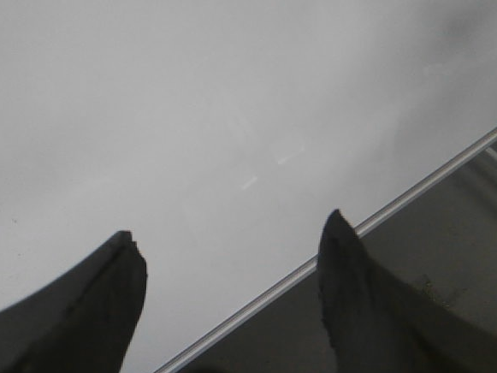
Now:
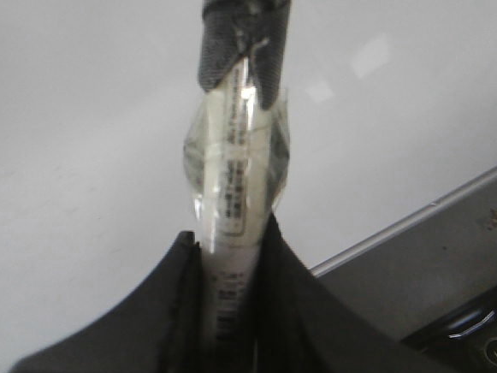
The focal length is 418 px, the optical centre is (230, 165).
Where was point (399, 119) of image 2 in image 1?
[289, 161]
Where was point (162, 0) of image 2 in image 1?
[84, 51]
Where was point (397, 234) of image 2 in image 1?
[306, 275]
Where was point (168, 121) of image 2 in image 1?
[89, 157]
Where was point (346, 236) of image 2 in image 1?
[261, 278]
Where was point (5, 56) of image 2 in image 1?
out of view
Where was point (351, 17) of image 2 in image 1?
[238, 74]
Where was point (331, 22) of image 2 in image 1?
[224, 77]
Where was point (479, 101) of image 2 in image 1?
[351, 148]
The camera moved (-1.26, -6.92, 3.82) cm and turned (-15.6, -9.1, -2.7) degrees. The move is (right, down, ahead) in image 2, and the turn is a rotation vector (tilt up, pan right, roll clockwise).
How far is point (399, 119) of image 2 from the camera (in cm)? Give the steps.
Same point in image 1: (289, 161)
Lens distortion: small
Without the rotation = (289, 161) rotated by (15.6, 9.1, 2.7) degrees = (366, 46)
Disparity in y = 46 − 119 = -73 px
Pixels from centre = 46 − 165 = -119 px
Depth = (focal length × move down − pixels from centre × move ahead) ÷ disparity = (418 × (-6.92) − (-119) × 3.82) ÷ (-73) = (-2892.56 − (-454.58)) ÷ (-73) = -2437.98 ÷ (-73) = 33.4 cm
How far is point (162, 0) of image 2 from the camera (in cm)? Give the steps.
Same point in image 1: (84, 51)
Lens distortion: small
Without the rotation = (84, 51) rotated by (15.6, 9.1, 2.7) degrees = (151, -82)
Disparity in y = -82 − 0 = -82 px
Pixels from centre = -82 − 165 = -247 px
Depth = (focal length × move down − pixels from centre × move ahead) ÷ disparity = (418 × (-6.92) − (-247) × 3.82) ÷ (-82) = (-2892.56 − (-943.54)) ÷ (-82) = -1949.02 ÷ (-82) = 23.8 cm
